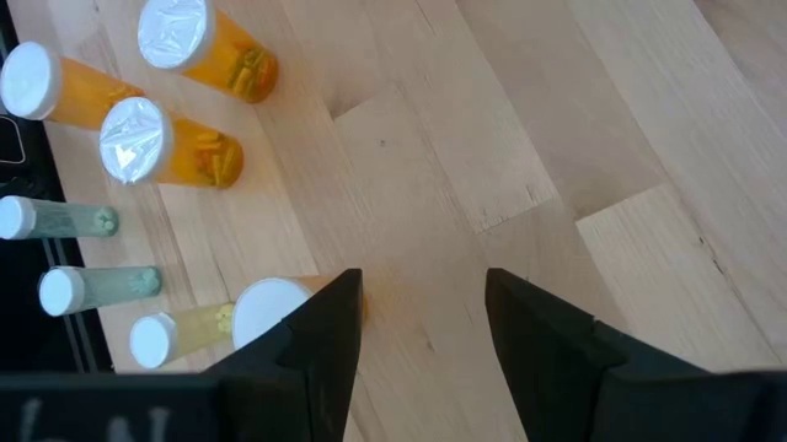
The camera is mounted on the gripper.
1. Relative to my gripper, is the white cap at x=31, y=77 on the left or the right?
Left.
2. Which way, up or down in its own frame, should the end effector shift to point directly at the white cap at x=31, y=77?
Up.
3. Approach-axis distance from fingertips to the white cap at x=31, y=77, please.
14.9 cm.
